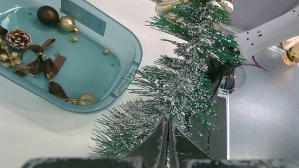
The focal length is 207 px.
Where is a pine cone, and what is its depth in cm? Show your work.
Location: (19, 38)
Endpoints: (18, 29), (18, 49)
Span in pixels = 49 - 29 = 20 px
Real span ≈ 4.4 cm
Distance = focal length * real span / span in pixels = 207 * 4.4 / 20 = 45.5 cm
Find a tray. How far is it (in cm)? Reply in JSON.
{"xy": [119, 27], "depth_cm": 50.7}
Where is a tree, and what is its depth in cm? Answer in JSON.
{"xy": [185, 75], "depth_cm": 15.8}
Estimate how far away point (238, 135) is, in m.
0.615
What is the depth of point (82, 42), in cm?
53.6
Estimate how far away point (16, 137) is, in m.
0.394
